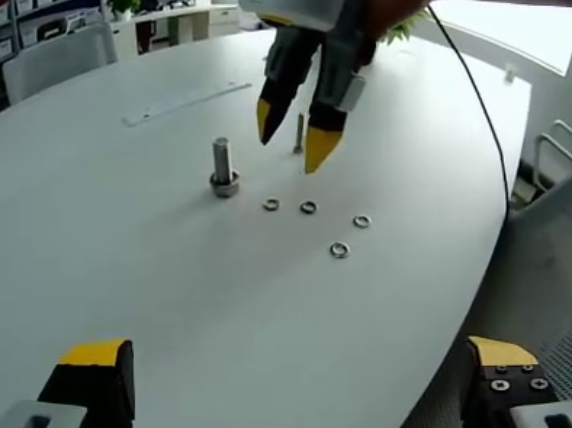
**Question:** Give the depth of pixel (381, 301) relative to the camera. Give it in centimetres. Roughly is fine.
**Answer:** 26 centimetres

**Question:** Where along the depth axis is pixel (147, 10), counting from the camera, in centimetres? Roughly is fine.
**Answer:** 275 centimetres

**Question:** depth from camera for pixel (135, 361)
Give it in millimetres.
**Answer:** 200 millimetres

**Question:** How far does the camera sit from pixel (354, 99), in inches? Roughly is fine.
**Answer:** 9 inches

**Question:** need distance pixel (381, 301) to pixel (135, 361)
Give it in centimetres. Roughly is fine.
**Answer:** 21 centimetres

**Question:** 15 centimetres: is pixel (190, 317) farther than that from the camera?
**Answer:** yes

